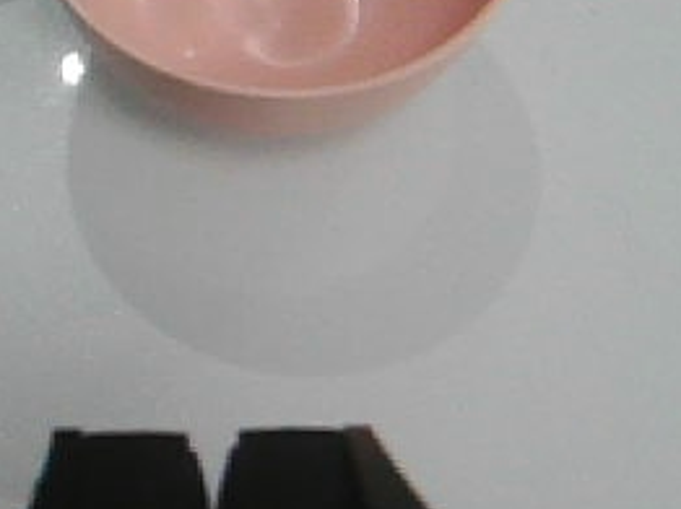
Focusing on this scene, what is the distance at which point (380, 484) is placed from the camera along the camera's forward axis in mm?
101

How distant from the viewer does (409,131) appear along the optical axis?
384 mm

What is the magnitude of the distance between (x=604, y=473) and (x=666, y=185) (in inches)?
3.55

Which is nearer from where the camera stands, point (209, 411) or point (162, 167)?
point (209, 411)

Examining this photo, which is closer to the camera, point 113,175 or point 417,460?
point 417,460

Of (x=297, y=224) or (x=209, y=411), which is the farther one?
(x=297, y=224)

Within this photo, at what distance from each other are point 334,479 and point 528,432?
248mm

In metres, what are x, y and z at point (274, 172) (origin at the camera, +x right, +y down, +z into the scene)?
(-0.019, -0.024, 0.373)

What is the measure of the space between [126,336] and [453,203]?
10.2 cm

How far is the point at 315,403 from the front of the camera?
34.3 centimetres

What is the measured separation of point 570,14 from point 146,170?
0.468ft

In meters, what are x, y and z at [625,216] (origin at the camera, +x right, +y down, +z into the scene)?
(0.080, -0.011, 0.378)

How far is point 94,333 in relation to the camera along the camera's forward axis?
34.5 centimetres

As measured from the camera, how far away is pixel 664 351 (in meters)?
0.361

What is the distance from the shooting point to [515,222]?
0.373m

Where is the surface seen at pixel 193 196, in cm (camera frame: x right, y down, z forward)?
(-4.2, -1.7, 36.7)

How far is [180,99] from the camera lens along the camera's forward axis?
0.331m

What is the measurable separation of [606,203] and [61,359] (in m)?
0.161

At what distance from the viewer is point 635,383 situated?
356 mm

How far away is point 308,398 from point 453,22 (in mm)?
115

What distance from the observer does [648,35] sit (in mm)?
407
